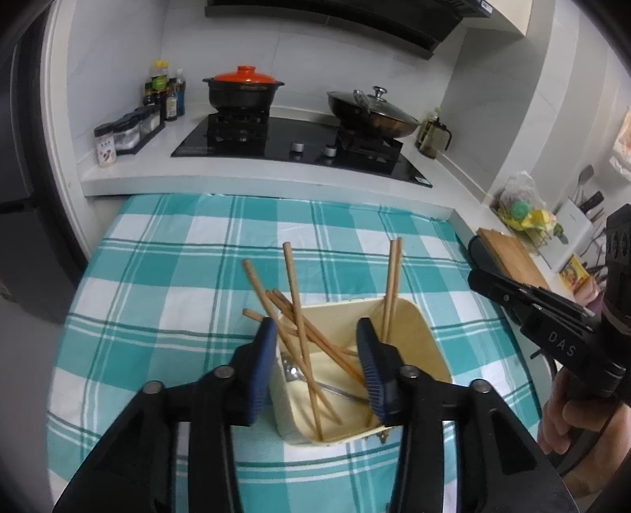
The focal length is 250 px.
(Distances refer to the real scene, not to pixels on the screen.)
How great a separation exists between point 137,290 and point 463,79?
1.305 meters

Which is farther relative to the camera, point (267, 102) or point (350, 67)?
point (350, 67)

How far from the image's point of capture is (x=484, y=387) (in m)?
0.065

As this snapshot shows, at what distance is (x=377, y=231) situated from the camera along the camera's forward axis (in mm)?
543

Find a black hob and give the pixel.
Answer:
(292,141)

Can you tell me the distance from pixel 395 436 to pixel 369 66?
1.155 metres

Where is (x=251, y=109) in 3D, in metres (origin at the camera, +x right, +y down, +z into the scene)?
(-0.184, -0.429, 0.613)

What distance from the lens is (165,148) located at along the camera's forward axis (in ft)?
1.756

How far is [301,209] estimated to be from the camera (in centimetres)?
53.3

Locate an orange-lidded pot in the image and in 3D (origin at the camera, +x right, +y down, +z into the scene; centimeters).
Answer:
(242, 90), at (-19.5, -44.9, 53.7)

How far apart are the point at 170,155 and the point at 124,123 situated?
0.183 metres

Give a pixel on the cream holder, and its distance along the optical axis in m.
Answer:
(429, 340), 0.229 m

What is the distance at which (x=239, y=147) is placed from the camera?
58.1 cm

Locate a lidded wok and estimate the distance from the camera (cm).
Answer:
[372, 113], 58.1 cm

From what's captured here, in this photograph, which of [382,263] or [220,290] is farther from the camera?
[382,263]

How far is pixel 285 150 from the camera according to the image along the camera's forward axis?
2.020ft

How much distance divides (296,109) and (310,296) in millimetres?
836

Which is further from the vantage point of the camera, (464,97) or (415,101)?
(415,101)

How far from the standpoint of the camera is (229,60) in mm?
690

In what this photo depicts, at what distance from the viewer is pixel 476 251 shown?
0.527 metres

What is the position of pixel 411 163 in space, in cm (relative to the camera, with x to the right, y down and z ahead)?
(35.2, -33.9, 81.0)
